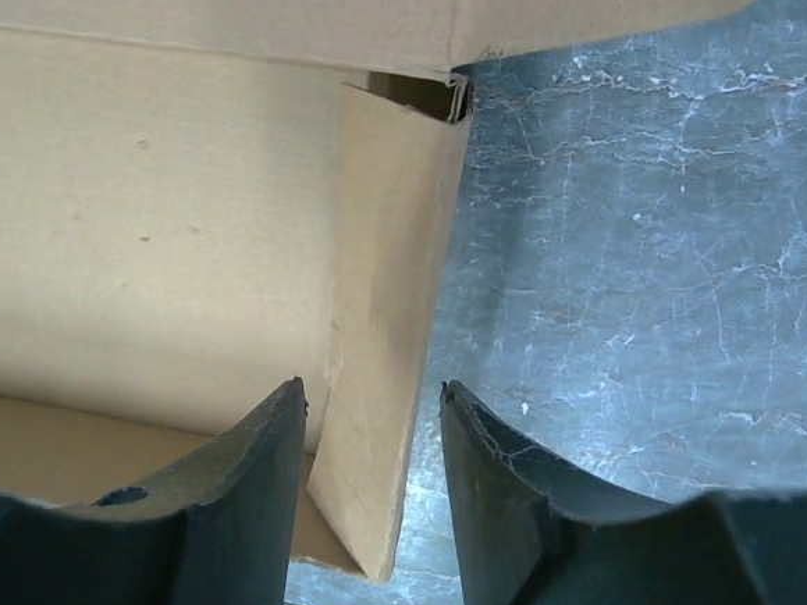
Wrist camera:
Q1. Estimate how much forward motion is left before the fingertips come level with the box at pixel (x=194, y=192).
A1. 9.0 cm

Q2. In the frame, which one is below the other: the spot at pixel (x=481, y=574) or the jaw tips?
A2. the spot at pixel (x=481, y=574)

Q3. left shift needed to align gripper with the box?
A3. yes

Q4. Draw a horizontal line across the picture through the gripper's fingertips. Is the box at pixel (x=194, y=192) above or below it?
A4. above

